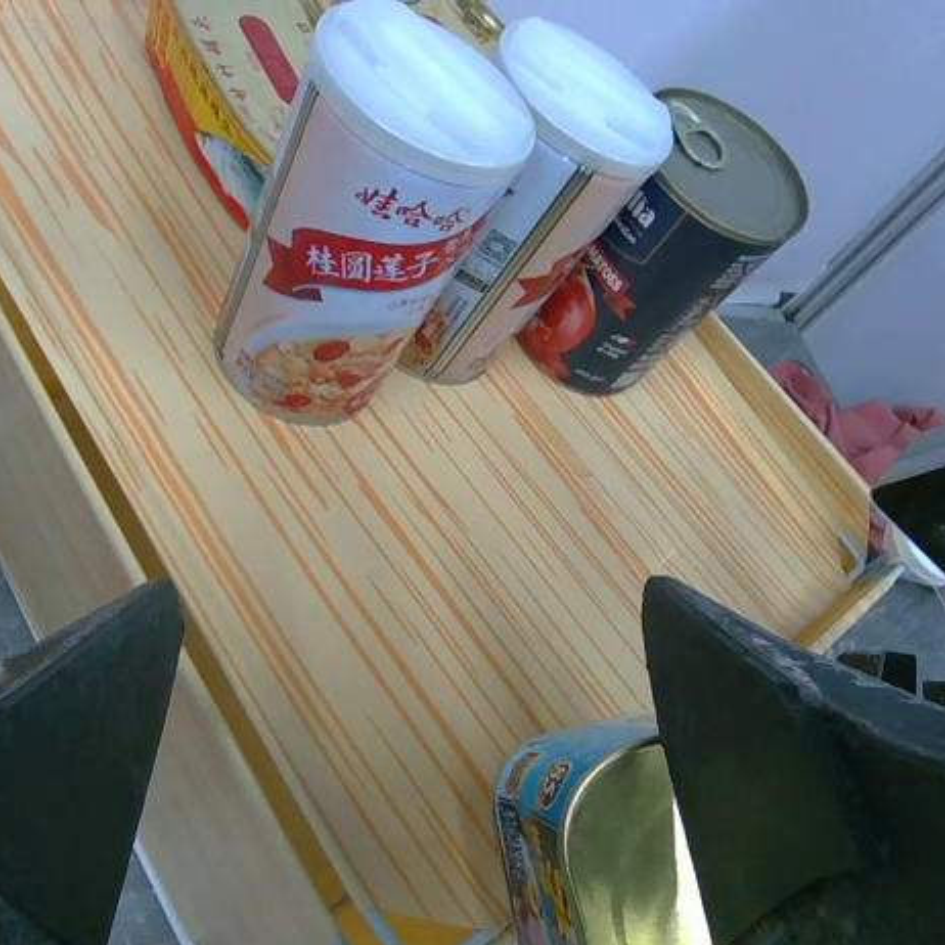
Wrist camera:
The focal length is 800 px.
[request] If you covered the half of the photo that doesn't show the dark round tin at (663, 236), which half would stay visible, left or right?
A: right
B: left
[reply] A: right
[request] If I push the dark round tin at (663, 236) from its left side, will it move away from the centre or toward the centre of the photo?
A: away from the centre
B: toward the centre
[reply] A: away from the centre
